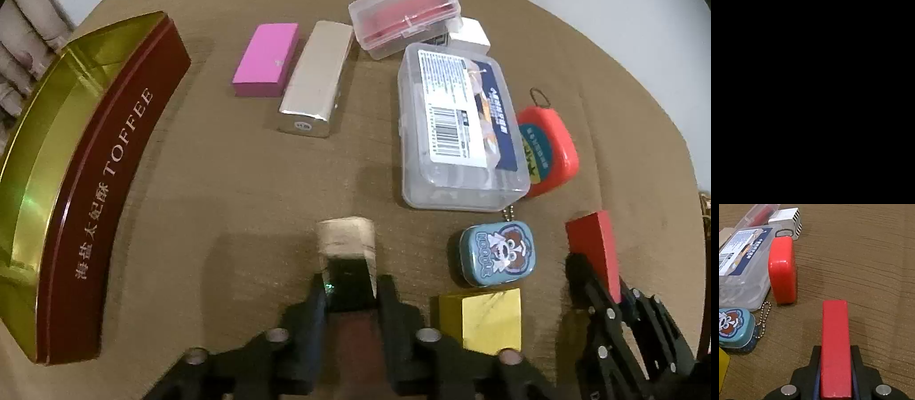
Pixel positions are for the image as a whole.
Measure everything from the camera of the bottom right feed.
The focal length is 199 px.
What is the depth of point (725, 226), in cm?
29.0
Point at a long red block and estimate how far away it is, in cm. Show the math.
Position in the image: (836, 350)
Edge pixels: (820, 354), (850, 354)
Size in the image = 850 - 820 = 30 px
True size ≈ 1.5 cm
Distance from the camera = focal length × true size / size in the image = 199 × 1.5 / 30 = 9.9 cm
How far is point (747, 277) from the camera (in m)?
0.144
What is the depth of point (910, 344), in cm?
13.2
